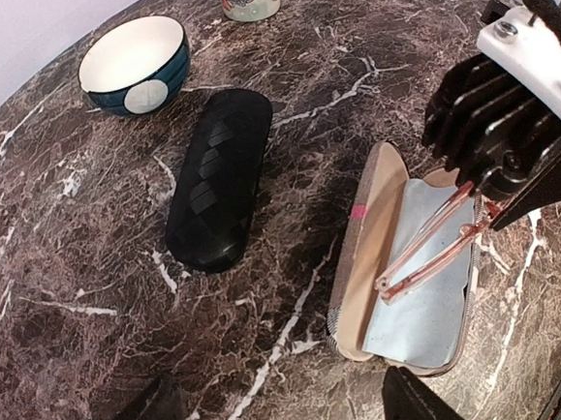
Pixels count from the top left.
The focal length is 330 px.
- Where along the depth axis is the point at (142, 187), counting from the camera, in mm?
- Approximately 280 mm
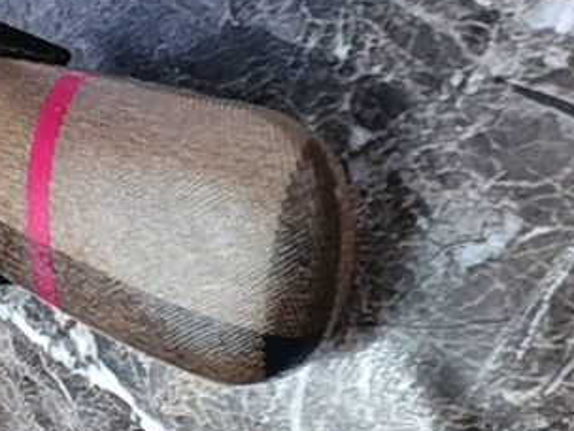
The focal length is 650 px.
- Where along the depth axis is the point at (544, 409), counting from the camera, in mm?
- Approximately 118 mm
